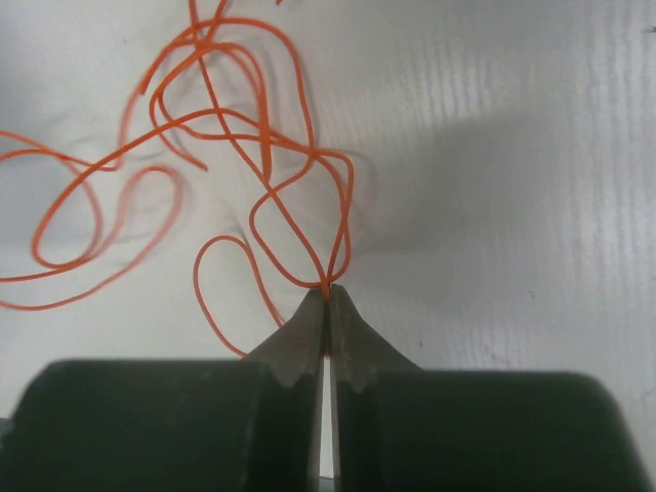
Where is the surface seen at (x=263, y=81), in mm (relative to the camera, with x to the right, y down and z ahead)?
(-27, -64, 156)

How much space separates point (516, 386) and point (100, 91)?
21.8cm

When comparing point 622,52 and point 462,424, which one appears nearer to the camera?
point 462,424

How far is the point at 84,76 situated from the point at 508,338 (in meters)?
0.224

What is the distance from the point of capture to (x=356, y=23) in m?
0.137

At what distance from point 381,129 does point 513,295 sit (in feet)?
0.258

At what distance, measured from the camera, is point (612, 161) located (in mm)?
124

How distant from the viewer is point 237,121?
6.57 inches

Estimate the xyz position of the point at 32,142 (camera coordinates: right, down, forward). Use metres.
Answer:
(-0.168, -0.057, 0.220)

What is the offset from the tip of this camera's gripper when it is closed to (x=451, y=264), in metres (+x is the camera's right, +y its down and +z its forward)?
(0.047, -0.011, 0.005)

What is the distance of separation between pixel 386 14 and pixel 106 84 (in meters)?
0.135

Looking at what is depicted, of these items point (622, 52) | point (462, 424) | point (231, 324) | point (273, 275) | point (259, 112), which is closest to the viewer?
point (462, 424)

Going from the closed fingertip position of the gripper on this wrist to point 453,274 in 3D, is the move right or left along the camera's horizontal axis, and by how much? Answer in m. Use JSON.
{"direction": "right", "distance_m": 0.048}

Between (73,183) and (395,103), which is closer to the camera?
(395,103)

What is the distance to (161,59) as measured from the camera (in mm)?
170

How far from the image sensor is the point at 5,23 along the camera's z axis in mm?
197

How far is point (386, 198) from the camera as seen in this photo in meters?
0.155

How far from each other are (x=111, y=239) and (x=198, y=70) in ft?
0.370

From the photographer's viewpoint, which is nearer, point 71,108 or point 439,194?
point 439,194

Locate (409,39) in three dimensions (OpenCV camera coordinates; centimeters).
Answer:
(2.5, -6.9, 13.3)

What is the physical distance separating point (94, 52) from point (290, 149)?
10.7 centimetres

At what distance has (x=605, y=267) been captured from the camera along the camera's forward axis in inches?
5.30

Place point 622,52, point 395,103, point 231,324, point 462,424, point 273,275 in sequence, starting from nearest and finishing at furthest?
1. point 462,424
2. point 622,52
3. point 395,103
4. point 273,275
5. point 231,324

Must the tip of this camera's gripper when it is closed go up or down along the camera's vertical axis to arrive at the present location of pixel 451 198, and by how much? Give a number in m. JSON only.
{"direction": "up", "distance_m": 0.035}

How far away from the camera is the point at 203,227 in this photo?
194 millimetres

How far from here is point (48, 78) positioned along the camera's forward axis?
0.198 metres

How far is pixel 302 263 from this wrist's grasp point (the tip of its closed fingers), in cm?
3.4
